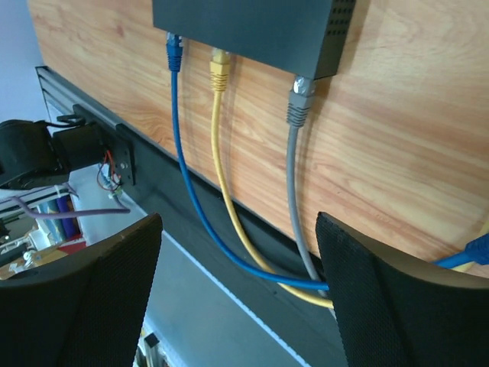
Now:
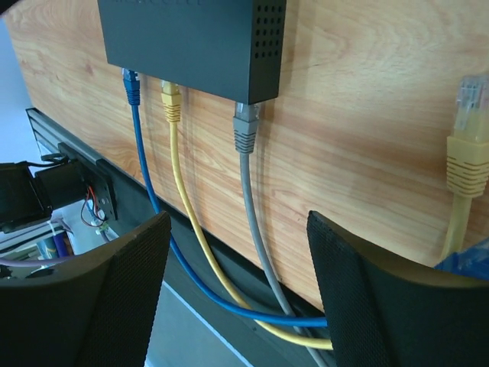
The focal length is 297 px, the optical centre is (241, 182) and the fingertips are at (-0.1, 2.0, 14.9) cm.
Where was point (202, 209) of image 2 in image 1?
[232, 178]
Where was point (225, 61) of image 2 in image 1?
[294, 36]
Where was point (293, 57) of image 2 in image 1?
[358, 38]
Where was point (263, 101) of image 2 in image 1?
[323, 77]
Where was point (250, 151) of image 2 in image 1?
[302, 124]
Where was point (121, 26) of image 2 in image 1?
out of view
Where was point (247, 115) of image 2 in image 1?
[305, 90]
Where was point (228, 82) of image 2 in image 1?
[294, 56]
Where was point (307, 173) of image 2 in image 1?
[356, 150]
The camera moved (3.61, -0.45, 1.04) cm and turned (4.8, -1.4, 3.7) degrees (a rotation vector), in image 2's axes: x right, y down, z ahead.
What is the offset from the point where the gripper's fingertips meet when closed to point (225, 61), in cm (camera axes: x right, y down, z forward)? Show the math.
In image 1: (294, 36)
Lens distortion: small
With the camera's turn undone = (294, 36) rotated by (-4.8, 1.4, -3.7) degrees = (291, 62)
Shift in x = 291 − 225 = 66 px
Pixels from centre = 291 − 241 = 50 px
Depth = (focal length × move right − pixels from centre × move ahead) / shift = (297 × 3.61 − 50 × 1.04) / 66 = (1072.17 − 52) / 66 = 1020.17 / 66 = 15.5 cm
Right of the camera = (x − centre x) × depth / focal length = (225 − 241) × 15.5 / 297 = -0.8 cm
Down from the camera = (y − centre y) × depth / focal length = (61 − 182) × 15.5 / 297 = -6.3 cm
Offset = (right, down, depth) − fingertips = (-0.8, -6.3, 15.5) − (-0.1, 2.0, 14.9) = (-0.7, -8.3, 0.6) cm
Would closing now pinch that exact spot? no
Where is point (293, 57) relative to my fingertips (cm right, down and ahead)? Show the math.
In image 1: (358, 38)
Lens distortion: small
With the camera's turn undone = (358, 38) rotated by (-4.8, 1.4, -3.7) degrees = (353, 59)
Shift in x = 353 − 293 = 60 px
Pixels from centre = 353 − 241 = 112 px
Depth = (focal length × move right − pixels from centre × move ahead) / shift = (297 × 3.61 − 112 × 1.04) / 60 = (1072.17 − 116.48) / 60 = 955.69 / 60 = 15.9 cm
Right of the camera = (x − centre x) × depth / focal length = (293 − 241) × 15.9 / 297 = 2.8 cm
Down from the camera = (y − centre y) × depth / focal length = (57 − 182) × 15.9 / 297 = -6.7 cm
Offset = (right, down, depth) − fingertips = (2.8, -6.7, 15.9) − (-0.1, 2.0, 14.9) = (2.9, -8.7, 1.0) cm
Would closing now pinch that exact spot? no
